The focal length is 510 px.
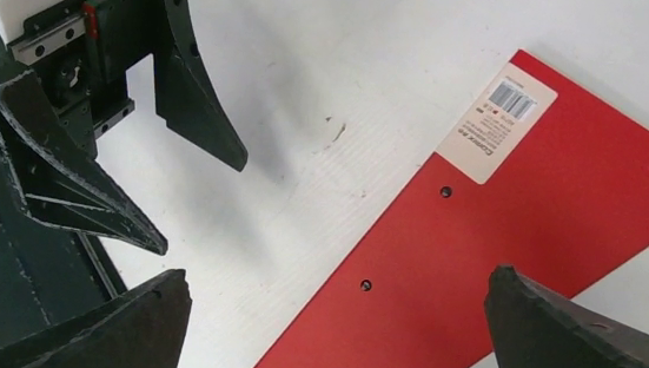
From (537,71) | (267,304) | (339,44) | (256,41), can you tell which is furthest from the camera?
(256,41)

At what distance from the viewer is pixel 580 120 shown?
33.3 cm

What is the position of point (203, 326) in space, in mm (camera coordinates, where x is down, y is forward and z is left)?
(118, 418, 100)

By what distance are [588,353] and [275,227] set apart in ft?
1.121

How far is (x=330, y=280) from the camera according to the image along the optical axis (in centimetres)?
36.8

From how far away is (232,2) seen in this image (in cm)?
48.9

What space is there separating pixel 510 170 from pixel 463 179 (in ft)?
0.104

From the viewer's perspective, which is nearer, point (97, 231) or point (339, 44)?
point (97, 231)

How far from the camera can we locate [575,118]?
33.4 cm

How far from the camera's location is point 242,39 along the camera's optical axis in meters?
0.474

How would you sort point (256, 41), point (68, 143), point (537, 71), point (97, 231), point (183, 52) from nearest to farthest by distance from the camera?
1. point (68, 143)
2. point (97, 231)
3. point (183, 52)
4. point (537, 71)
5. point (256, 41)

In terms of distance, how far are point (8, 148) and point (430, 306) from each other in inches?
10.43

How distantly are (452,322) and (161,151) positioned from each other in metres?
0.302

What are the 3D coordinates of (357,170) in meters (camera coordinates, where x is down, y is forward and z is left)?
(-0.010, 0.400, -0.026)

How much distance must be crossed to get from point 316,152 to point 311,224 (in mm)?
59

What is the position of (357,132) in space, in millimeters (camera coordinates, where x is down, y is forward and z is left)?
(-40, 408, -27)

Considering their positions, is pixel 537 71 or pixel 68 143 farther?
pixel 537 71

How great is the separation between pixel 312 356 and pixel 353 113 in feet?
0.627

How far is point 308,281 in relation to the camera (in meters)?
0.394

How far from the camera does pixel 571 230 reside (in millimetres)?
321

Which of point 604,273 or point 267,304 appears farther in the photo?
point 267,304

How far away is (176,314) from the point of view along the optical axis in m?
0.138

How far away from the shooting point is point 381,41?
16.56 inches
